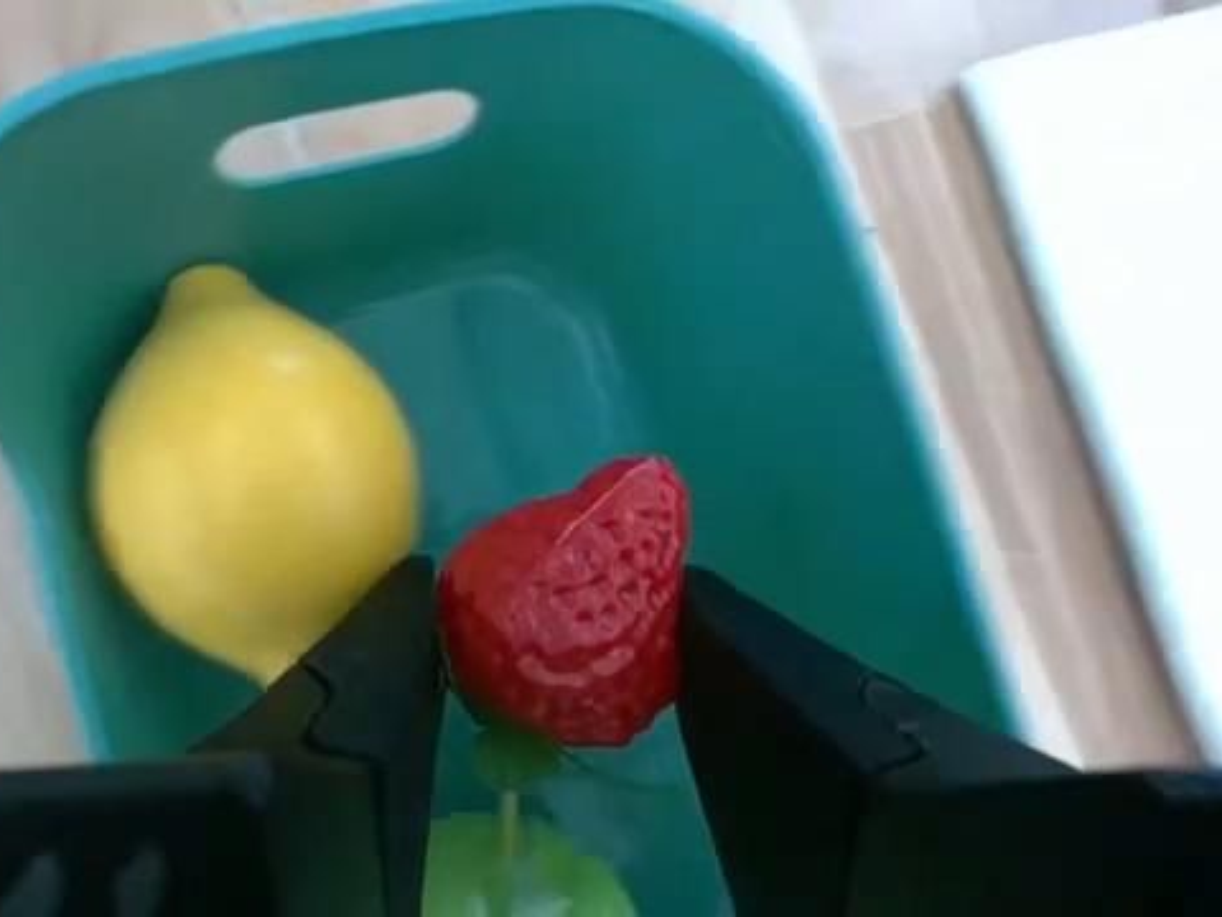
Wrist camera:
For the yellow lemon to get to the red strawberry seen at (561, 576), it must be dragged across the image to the right.
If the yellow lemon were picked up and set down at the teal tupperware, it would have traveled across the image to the right.
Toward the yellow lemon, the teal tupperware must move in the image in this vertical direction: down.
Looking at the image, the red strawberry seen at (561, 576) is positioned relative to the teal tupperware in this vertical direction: down.
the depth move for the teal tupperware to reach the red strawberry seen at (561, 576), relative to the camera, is closer
